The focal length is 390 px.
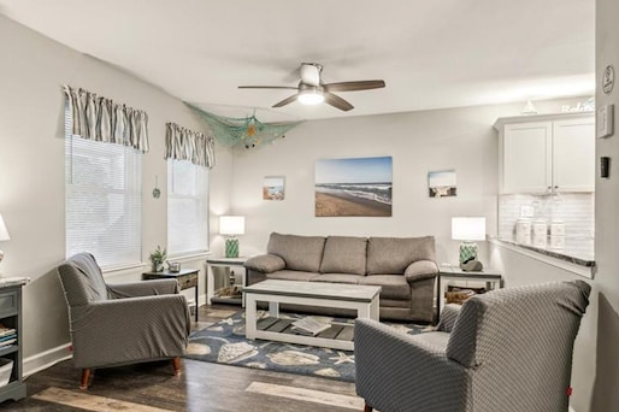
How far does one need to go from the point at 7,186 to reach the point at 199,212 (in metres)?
2.73

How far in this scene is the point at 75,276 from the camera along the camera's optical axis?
2680mm

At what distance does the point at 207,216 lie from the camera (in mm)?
5595

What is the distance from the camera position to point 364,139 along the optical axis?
18.6 ft

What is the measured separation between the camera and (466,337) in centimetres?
166

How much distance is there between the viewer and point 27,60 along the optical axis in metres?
2.96

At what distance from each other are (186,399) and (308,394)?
0.82 meters

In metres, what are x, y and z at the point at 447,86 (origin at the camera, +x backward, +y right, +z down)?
(-4.38, 1.50, -1.31)

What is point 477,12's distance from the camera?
111 inches

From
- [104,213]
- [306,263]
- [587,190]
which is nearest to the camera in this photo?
[104,213]

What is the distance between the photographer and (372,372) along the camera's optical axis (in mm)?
2142

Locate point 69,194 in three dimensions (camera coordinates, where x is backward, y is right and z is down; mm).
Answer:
(-3370, -2111, -99)

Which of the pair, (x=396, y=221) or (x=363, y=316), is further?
(x=396, y=221)

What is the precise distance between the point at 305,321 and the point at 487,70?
306 centimetres

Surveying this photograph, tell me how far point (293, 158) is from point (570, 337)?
178 inches

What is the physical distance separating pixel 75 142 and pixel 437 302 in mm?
4164

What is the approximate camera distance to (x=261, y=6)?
2708 millimetres

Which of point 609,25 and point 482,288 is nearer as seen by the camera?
point 609,25

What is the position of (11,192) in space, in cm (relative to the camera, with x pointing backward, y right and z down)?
(-282, -220, -10)

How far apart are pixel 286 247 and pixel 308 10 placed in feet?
11.1

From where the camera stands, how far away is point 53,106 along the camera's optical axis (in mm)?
3180

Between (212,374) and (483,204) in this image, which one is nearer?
(212,374)

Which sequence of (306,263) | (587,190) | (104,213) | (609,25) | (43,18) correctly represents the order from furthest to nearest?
(306,263)
(587,190)
(104,213)
(43,18)
(609,25)
